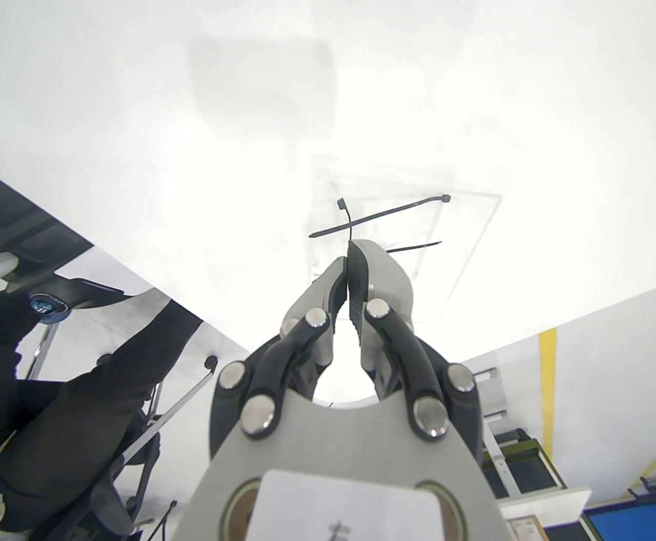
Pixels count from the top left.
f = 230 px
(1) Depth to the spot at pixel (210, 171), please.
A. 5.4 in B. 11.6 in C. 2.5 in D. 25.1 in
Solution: A
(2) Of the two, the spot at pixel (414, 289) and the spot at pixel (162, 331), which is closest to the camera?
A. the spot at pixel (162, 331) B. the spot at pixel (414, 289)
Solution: B
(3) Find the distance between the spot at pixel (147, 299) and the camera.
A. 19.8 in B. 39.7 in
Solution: B
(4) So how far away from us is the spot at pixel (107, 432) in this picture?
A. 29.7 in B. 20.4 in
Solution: B
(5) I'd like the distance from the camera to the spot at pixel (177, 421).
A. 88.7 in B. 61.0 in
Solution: B
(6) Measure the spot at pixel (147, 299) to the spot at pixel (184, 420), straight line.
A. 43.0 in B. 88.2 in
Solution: A
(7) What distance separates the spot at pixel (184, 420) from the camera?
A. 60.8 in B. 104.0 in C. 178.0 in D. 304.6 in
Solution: A
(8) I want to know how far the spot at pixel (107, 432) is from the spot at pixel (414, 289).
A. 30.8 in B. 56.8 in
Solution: A
